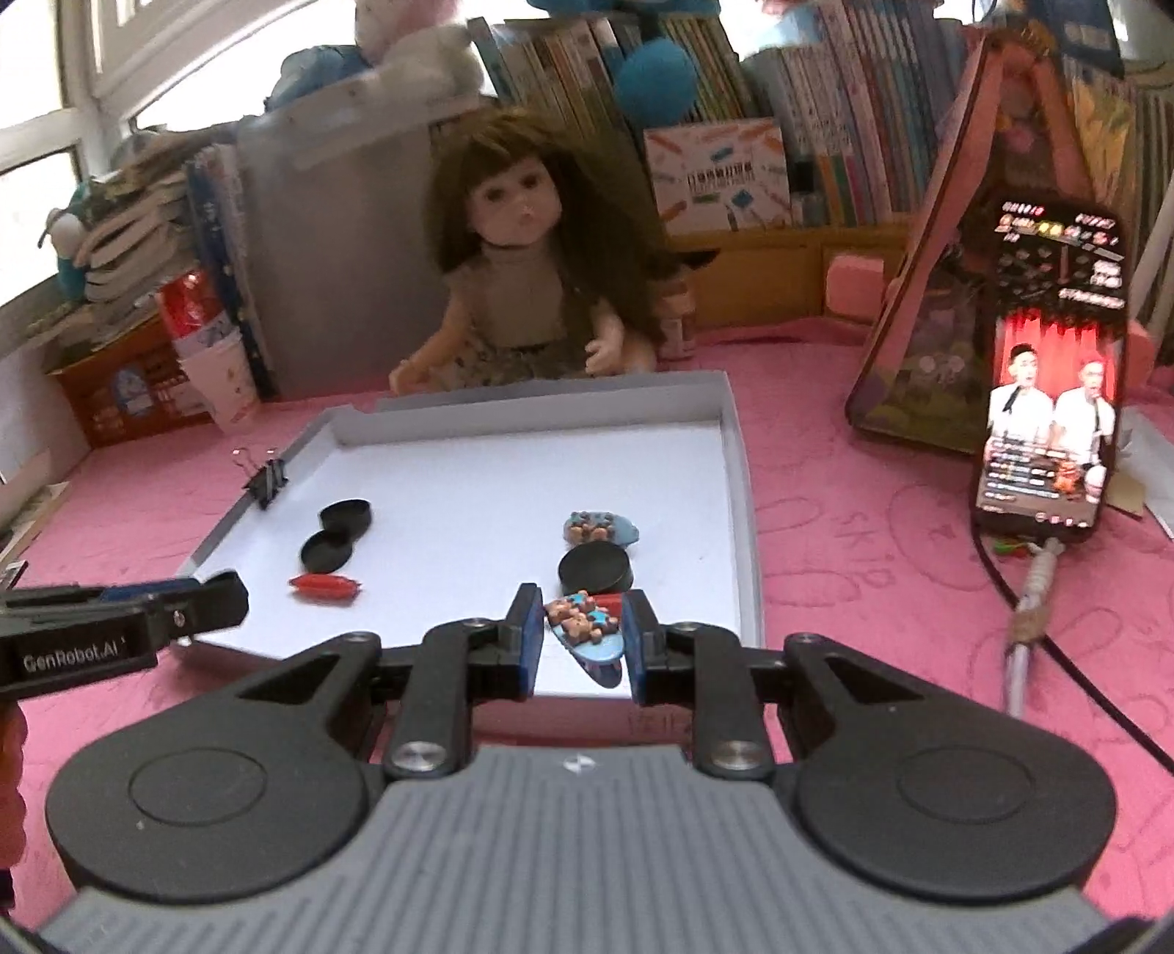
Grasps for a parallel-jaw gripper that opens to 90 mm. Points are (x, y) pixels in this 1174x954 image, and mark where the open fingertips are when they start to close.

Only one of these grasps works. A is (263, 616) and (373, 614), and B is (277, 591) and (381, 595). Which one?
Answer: B

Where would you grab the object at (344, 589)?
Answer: [[271, 596], [387, 589]]

